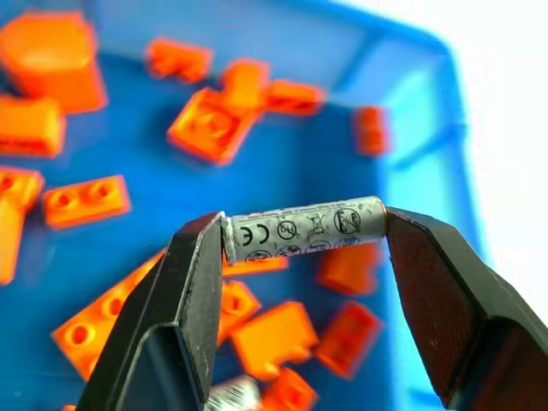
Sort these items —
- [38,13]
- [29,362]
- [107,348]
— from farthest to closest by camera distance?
[38,13] → [29,362] → [107,348]

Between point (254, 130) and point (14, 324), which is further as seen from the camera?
point (254, 130)

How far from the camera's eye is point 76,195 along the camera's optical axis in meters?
0.143

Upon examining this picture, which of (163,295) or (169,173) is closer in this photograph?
(163,295)

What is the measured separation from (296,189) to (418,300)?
4.46 inches

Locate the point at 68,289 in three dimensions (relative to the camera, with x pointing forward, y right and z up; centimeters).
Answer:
(13.7, -8.2, -3.5)

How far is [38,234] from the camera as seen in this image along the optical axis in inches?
5.59

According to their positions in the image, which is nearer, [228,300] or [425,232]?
[425,232]

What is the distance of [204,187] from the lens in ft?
0.559

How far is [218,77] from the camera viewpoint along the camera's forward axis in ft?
0.621

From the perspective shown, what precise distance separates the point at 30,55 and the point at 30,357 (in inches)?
4.75

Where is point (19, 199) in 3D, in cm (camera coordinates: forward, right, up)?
(13.6, -10.2, 0.2)

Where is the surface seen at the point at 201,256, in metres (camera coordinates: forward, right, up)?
(0.075, -0.015, -0.011)

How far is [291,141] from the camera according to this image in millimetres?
196

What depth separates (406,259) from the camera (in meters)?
0.087

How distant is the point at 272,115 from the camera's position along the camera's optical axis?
198mm

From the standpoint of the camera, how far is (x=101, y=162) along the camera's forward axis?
16.1 cm

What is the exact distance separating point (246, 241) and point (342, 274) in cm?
7.6

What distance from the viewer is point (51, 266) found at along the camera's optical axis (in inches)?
5.46

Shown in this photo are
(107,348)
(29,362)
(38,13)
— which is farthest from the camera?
(38,13)

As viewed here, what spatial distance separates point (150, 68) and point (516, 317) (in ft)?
0.635

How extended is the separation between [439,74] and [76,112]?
0.607 feet

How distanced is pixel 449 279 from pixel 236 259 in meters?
0.058
